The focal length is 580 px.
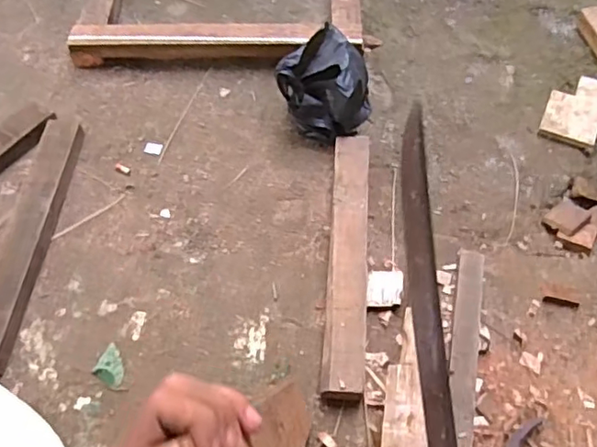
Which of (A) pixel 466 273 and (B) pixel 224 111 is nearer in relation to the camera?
(A) pixel 466 273

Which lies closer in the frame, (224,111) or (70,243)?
(70,243)

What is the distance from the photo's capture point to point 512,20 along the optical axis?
47.48 inches

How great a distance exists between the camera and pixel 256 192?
102.3 centimetres

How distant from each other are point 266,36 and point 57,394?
724 mm

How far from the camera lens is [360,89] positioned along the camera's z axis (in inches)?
39.13

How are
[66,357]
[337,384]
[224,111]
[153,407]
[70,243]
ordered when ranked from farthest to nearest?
[224,111], [70,243], [66,357], [337,384], [153,407]

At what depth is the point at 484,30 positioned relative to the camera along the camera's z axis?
1183mm

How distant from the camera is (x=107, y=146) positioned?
1095 mm

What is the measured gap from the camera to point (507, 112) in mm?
1088

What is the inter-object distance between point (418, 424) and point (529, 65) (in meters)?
0.759

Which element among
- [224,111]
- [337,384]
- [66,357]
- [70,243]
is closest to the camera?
[337,384]

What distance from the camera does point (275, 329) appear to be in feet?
2.921

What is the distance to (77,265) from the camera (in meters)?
0.962

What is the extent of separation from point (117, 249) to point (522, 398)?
664 millimetres

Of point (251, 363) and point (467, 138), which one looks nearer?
point (251, 363)

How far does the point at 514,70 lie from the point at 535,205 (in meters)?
0.308

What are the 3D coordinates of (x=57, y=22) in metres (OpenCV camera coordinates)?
(-0.522, -0.437, 1.266)

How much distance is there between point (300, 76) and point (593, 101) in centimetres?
55.4

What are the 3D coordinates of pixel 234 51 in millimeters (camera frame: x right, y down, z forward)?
(-126, -342, 1148)

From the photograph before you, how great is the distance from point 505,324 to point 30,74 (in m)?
1.013

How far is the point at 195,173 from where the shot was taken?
104.9cm

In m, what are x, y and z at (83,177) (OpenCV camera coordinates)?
(-0.386, -0.084, 1.060)
